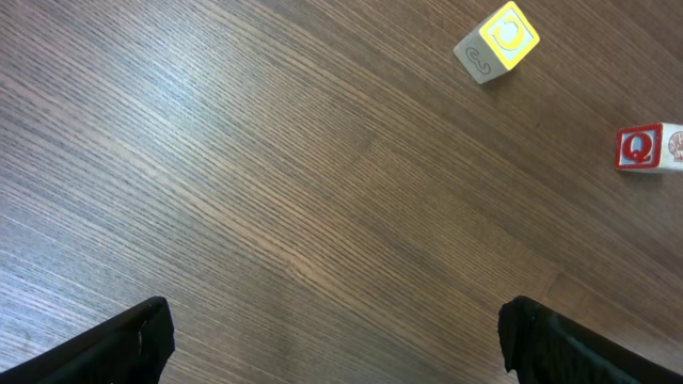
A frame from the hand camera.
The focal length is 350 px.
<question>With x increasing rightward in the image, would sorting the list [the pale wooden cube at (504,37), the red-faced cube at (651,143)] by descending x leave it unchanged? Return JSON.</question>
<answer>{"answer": "no"}</answer>
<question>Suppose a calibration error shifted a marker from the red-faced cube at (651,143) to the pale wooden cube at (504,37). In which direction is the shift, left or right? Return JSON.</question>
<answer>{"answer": "left"}</answer>
